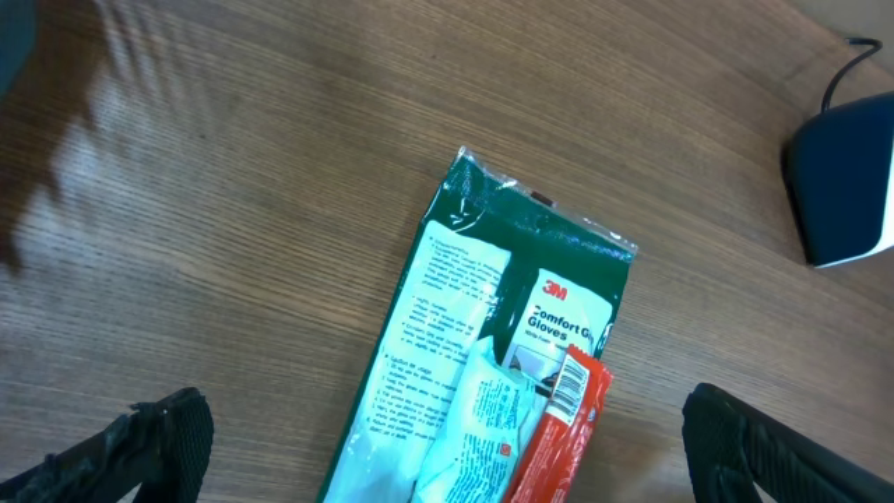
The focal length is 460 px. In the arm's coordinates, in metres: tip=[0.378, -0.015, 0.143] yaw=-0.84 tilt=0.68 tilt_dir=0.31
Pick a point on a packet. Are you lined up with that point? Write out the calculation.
Packet: at (513, 274)
Going straight down, the gripper lands at: (352, 359)
Offset right in the picture ≈ 0.087 m
Offset up in the picture ≈ 0.048 m
Picture right, in the arm's axes = (cos(yaw), sin(yaw)) = (cos(-0.84), sin(-0.84)) = (0.667, -0.745)
Picture up, in the arm's axes = (-sin(yaw), cos(yaw)) = (0.745, 0.667)
Move = offset right × picture right + offset up × picture up = 0.087 × (0.667, -0.745) + 0.048 × (0.745, 0.667) = (0.094, -0.033) m
Target = tip + move = (0.378, -0.015) + (0.094, -0.033) = (0.472, -0.048) m
Distance to move = √(0.094² + (-0.033)²) = 0.100 m
Lined up (within 0.02 m)? 0.100 ≥ 0.02, so no
